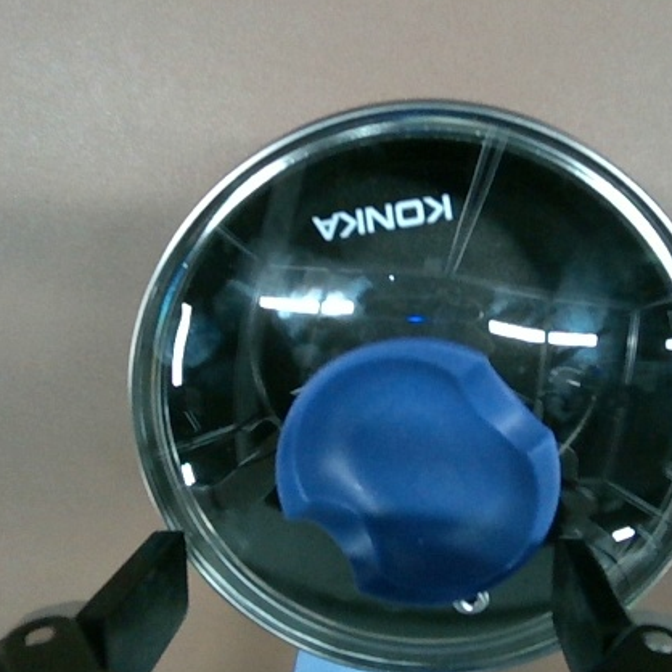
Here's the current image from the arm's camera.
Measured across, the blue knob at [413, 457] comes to 60 mm.
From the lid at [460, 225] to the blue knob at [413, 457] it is 73 mm.
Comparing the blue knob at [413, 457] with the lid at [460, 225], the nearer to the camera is the blue knob.
